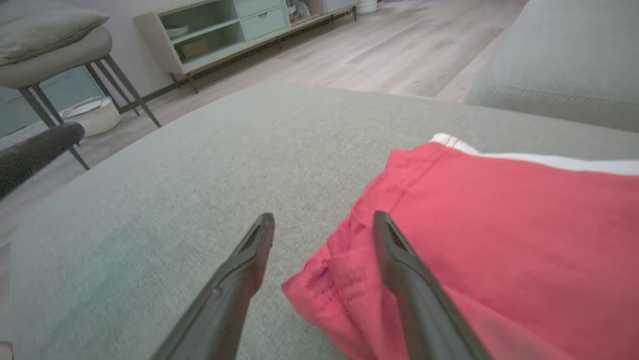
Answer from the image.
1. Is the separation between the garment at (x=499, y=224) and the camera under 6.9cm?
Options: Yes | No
No
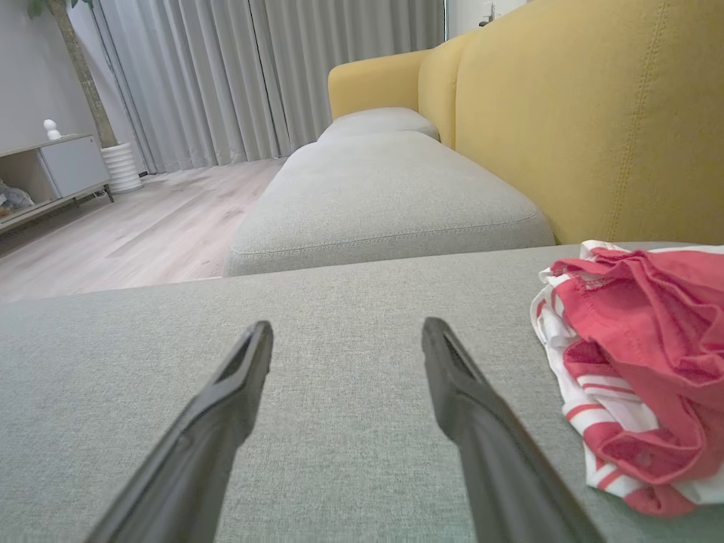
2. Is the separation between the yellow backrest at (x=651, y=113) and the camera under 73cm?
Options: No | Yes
Yes
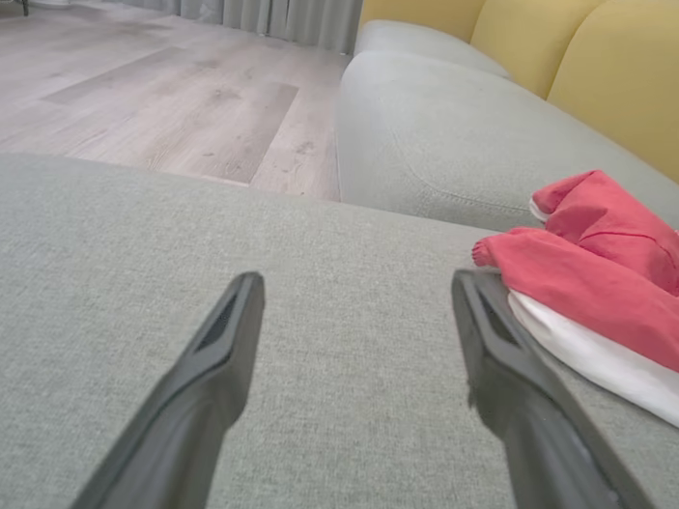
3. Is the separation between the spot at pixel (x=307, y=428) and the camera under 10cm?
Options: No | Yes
No
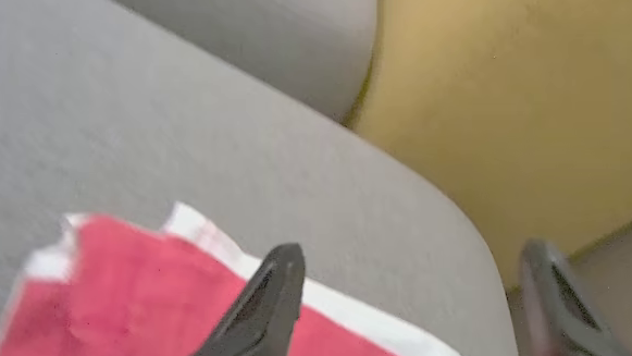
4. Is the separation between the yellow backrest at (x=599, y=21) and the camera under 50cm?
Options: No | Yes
Yes
